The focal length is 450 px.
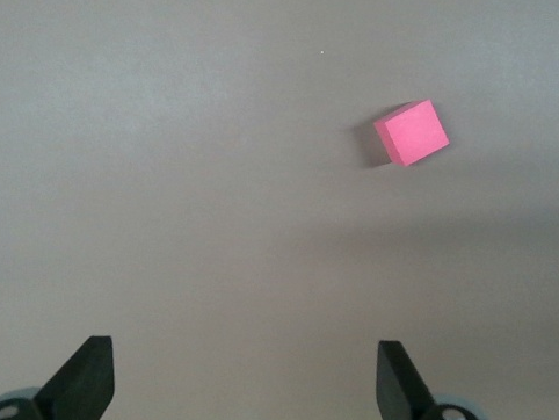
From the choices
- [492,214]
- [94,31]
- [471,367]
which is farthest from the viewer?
[471,367]

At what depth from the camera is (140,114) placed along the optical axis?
1.921 feet

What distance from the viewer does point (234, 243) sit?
24.38 inches

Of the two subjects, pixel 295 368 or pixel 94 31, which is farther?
pixel 295 368

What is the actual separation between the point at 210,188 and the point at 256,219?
7.6 cm

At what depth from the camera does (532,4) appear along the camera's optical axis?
1.838 ft

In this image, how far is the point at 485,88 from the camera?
58.0 cm

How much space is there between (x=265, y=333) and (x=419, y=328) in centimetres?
21.8

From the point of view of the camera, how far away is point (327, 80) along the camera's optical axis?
0.578m

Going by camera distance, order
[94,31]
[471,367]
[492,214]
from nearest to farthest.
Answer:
[94,31], [492,214], [471,367]

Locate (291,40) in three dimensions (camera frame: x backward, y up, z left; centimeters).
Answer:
(-56.8, 21.8, -1.6)

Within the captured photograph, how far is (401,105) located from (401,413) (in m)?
0.513

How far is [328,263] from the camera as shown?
0.624 m

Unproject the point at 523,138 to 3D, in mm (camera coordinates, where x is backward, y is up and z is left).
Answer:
(-592, 94, -323)

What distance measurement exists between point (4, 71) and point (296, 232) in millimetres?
440

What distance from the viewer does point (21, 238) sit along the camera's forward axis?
618 mm

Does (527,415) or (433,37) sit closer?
(433,37)

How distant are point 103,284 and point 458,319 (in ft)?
1.648

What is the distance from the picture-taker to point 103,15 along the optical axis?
0.561 metres

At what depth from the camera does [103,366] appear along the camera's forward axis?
0.483 feet

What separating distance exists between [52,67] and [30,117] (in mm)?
73

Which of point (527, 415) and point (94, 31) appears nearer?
point (94, 31)

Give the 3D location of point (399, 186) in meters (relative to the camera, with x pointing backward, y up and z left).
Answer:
(-0.604, 0.032, -0.161)
